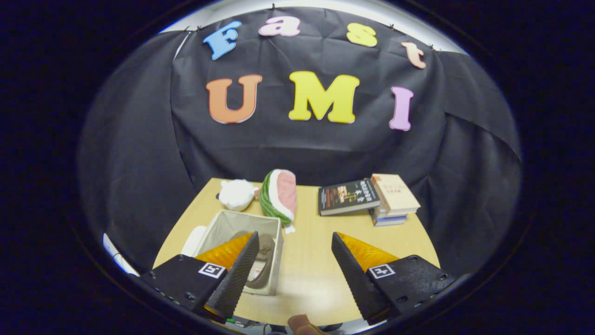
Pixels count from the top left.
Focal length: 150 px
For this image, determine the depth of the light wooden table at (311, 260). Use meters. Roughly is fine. 0.42 m.
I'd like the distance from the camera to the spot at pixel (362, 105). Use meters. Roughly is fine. 0.68 m.
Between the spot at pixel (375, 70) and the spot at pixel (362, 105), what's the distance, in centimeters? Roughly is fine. 28 cm.
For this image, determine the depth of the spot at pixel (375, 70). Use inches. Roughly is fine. 22 in.
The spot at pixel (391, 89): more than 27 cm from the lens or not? Yes.
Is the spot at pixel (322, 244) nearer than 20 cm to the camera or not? No.
